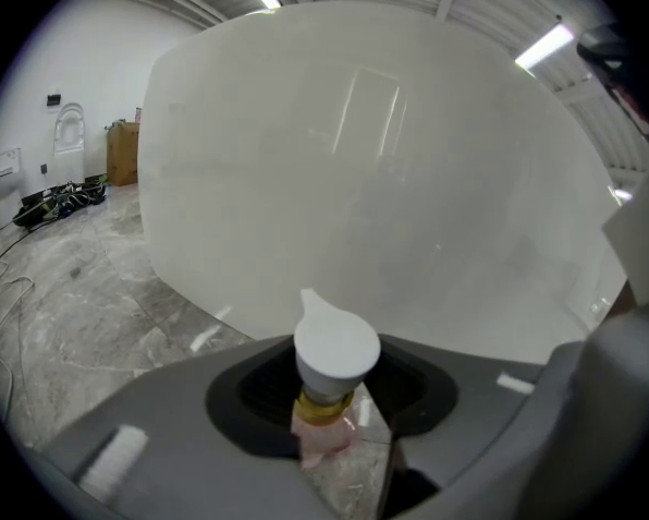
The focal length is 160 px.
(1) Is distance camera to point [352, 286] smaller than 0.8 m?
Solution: yes
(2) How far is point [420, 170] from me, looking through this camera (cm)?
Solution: approx. 45.6 cm
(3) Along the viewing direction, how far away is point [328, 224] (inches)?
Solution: approx. 22.2 in
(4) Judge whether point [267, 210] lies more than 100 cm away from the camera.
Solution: no
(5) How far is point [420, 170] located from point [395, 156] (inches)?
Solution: approx. 3.8 in
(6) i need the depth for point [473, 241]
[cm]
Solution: approx. 48.4 cm
